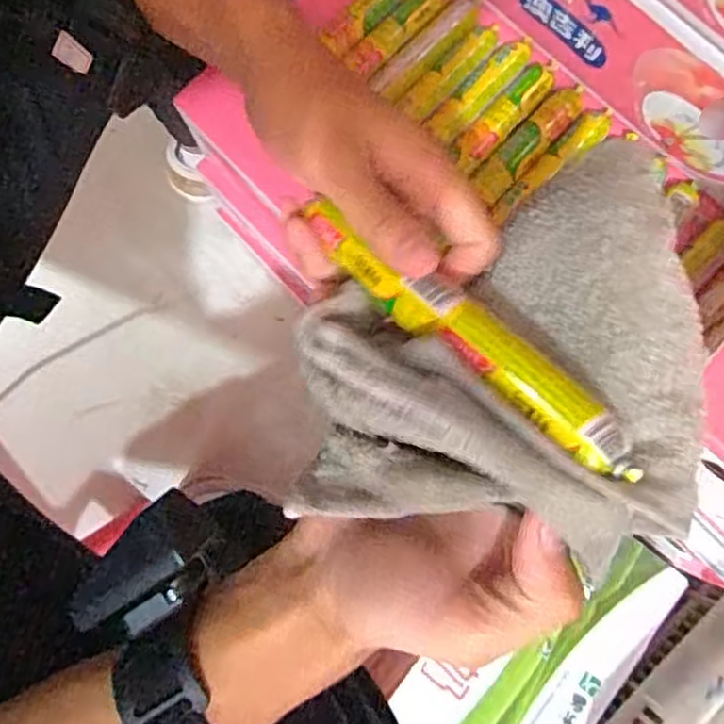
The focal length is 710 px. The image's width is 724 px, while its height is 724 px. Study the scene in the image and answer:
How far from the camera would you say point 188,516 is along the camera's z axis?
315 mm

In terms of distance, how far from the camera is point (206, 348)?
839 millimetres

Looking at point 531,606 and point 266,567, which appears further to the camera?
point 266,567

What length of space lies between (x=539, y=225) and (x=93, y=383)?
67.8 centimetres

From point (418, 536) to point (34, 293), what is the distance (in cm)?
39.4

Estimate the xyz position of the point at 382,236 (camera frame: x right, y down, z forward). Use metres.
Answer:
(0.007, -0.050, 0.270)

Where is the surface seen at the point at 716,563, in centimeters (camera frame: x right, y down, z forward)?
(25.8, 14.3, 55.3)

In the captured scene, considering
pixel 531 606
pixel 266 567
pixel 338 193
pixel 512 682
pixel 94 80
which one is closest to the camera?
pixel 531 606

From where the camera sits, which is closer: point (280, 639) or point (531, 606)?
point (531, 606)

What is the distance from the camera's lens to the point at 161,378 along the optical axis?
0.837 metres

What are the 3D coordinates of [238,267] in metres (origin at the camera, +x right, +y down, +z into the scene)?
(-0.156, -0.121, 0.854)

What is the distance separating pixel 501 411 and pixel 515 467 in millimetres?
17

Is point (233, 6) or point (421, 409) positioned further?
point (233, 6)

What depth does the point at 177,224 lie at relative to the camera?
2.785 feet

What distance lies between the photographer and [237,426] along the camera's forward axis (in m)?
0.834

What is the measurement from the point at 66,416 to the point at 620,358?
0.725 m

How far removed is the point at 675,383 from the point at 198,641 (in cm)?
20.7

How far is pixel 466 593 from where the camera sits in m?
0.241

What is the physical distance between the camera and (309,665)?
11.06 inches

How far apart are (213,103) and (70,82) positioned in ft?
0.328

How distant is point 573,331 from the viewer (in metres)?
0.259

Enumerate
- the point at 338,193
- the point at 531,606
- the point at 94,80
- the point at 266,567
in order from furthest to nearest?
the point at 94,80, the point at 266,567, the point at 338,193, the point at 531,606

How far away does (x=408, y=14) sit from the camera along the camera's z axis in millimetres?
482
